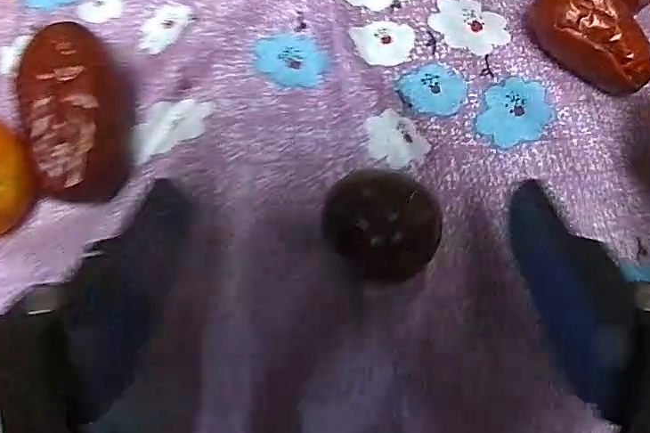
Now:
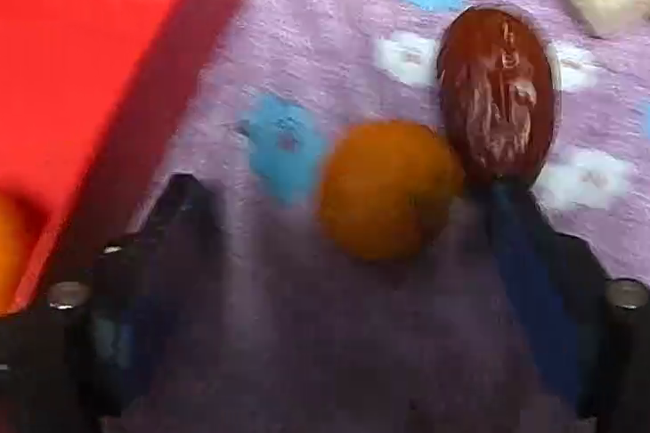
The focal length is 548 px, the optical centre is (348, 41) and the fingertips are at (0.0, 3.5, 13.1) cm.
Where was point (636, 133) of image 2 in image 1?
[235, 73]
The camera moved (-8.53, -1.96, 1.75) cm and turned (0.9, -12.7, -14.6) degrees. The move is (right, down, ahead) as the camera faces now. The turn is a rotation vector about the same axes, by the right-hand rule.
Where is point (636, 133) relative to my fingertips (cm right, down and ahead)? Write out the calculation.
Same point in image 1: (235, 73)
Lens distortion: too large to triangulate
Depth by eye ≈ 14.4 cm
Right of the camera ≈ 8.5 cm
Down from the camera ≈ 2.7 cm
From the fingertips = (right, down, depth) − fingertips = (8.5, 2.7, 14.4) − (0.0, 3.5, 13.1) = (8.5, -0.8, 1.3) cm
Between the fingers? no
